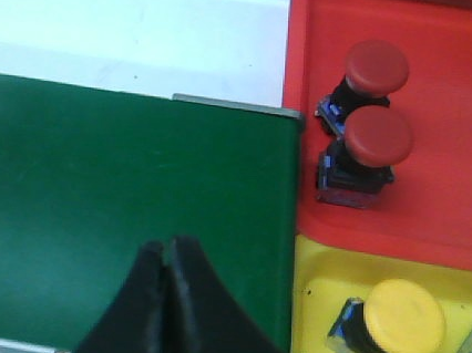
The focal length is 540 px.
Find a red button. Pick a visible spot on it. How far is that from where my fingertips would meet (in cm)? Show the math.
Where the fingertips would meet: pixel (178, 282), depth ≈ 11.7 cm
Red button: pixel (379, 137), depth ≈ 30.5 cm
Ahead = object depth - fingertip depth = 30.5 - 11.7 = 18.8 cm
Right of the fingertips ≈ 11.7 cm
Down from the fingertips ≈ -2.9 cm
Total distance = √(ahead² + right² + down²) = √(18.8² + 11.7² + (-2.9)²) = 22.3 cm
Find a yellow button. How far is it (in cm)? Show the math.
Position in the image: (406, 323)
Edges: (378, 345), (429, 294)
Span in the image = √((429 - 378)² + (345 - 294)²) = 72 px
Actual span ≈ 3.6 cm
Distance = focal length · actual span / span in the image = 540 · 3.6 / 72 = 27.0 cm
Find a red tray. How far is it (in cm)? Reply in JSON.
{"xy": [450, 211], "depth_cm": 36.5}
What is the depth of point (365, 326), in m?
0.283
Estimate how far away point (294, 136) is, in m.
0.315
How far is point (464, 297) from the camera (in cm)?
33.4
